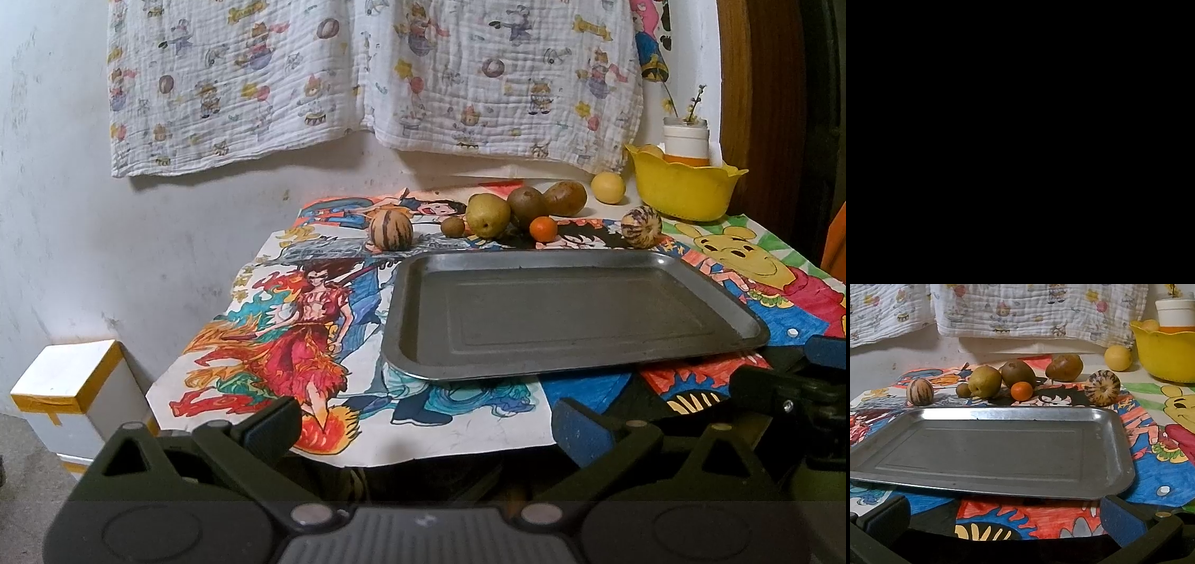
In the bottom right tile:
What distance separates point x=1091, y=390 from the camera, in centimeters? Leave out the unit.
40.5
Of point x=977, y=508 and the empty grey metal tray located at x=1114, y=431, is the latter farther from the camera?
yes
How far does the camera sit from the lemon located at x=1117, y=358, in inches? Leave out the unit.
22.6
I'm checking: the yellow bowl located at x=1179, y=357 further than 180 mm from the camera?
yes
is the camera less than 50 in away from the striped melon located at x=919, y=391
yes
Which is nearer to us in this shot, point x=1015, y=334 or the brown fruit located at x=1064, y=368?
brown fruit located at x=1064, y=368
